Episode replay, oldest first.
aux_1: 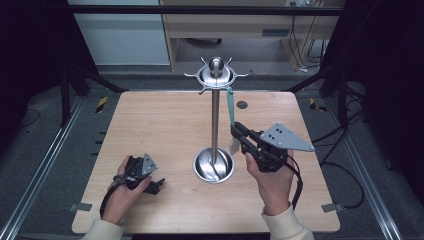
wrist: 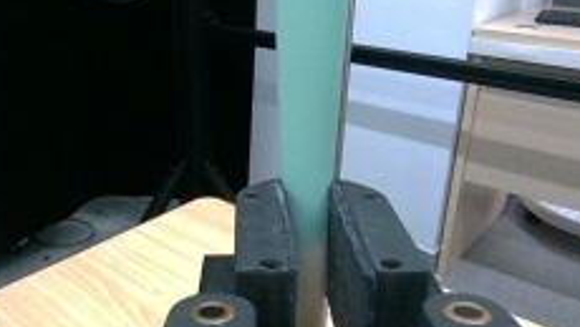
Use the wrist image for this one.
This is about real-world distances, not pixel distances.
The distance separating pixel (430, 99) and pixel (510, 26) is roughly 0.27 meters.
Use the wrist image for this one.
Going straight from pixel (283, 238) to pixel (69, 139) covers 1.62 meters.
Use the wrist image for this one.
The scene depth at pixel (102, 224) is 1.72 meters.
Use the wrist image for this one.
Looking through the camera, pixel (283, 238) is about 0.08 meters away.
